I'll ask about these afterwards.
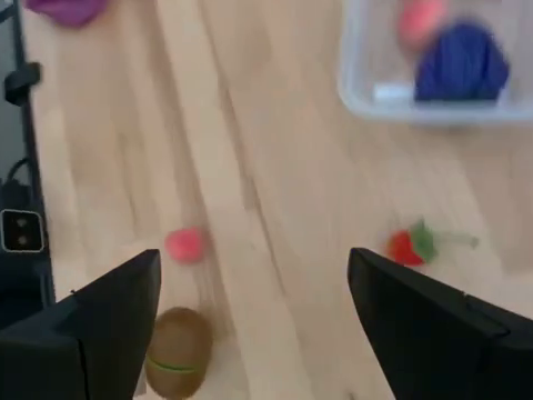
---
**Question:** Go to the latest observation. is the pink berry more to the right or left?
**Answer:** left

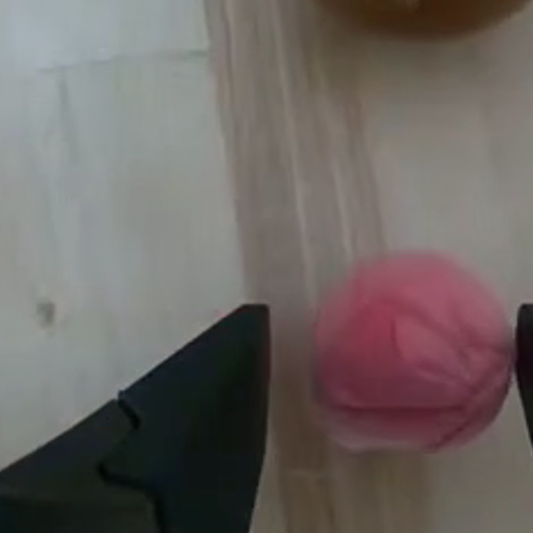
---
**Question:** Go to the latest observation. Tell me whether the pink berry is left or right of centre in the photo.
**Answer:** right

